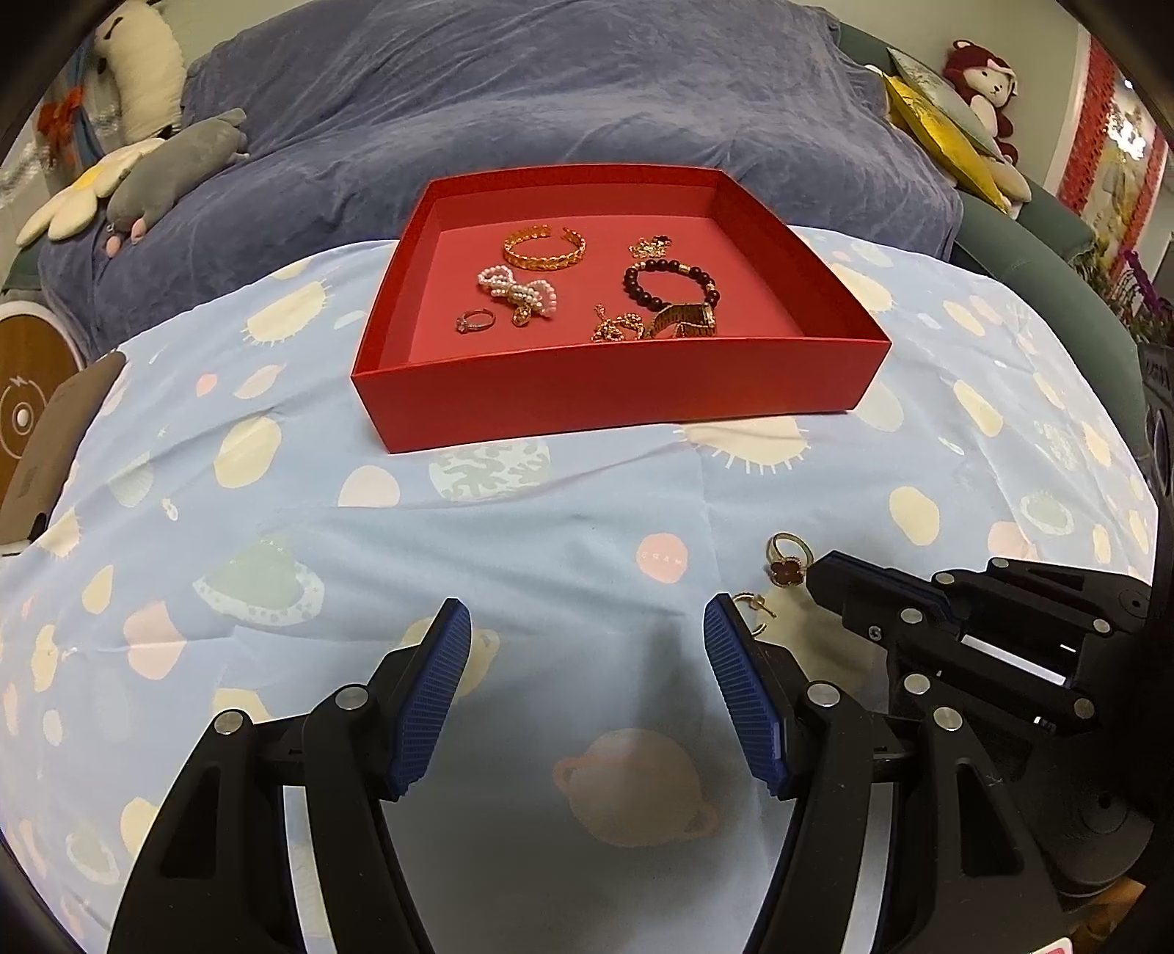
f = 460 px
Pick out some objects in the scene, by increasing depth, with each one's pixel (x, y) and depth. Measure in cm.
1. red box: [440, 362]; 15.5 cm
2. white pearl bracelet: [538, 296]; 23.9 cm
3. dark beaded bracelet: [632, 288]; 25.8 cm
4. gold bangle: [555, 263]; 27.5 cm
5. gold chain: [655, 247]; 29.6 cm

